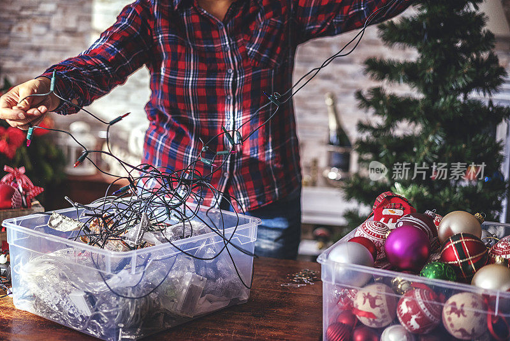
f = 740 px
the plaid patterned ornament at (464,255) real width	0.08 m
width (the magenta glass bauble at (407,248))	0.08 m
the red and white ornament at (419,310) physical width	0.07 m
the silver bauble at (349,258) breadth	0.08 m
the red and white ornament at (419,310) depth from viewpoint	1.22 m
